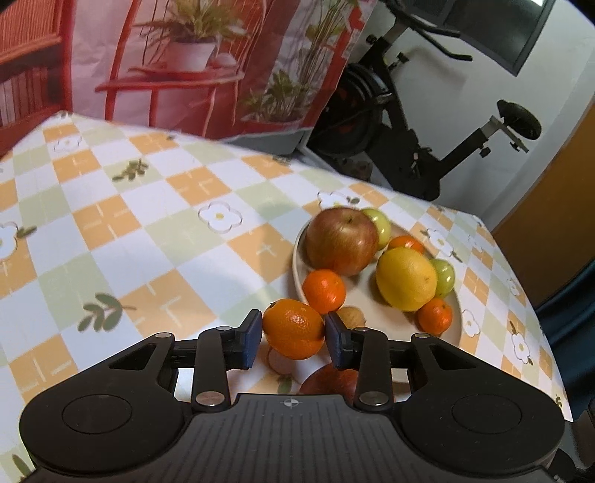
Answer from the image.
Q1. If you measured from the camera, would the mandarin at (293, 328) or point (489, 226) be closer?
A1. the mandarin at (293, 328)

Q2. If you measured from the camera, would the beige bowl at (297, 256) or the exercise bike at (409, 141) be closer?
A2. the beige bowl

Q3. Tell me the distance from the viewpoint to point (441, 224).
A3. 435 mm

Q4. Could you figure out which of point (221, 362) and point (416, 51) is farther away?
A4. point (416, 51)

